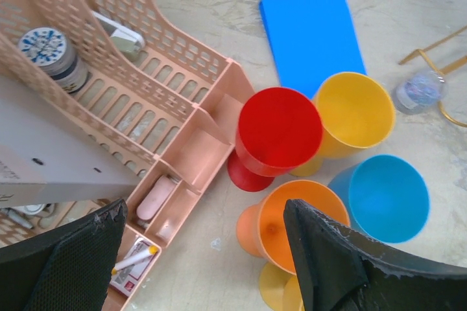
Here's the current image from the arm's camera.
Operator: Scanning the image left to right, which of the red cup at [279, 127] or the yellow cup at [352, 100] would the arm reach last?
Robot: the yellow cup
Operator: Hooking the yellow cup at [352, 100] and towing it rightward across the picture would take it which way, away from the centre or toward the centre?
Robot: away from the centre
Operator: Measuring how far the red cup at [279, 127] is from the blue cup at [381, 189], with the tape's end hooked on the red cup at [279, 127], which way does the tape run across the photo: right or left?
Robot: right
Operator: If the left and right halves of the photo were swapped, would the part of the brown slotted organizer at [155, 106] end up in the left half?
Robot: no
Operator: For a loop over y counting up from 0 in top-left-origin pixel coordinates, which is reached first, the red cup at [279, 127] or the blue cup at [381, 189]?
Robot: the red cup
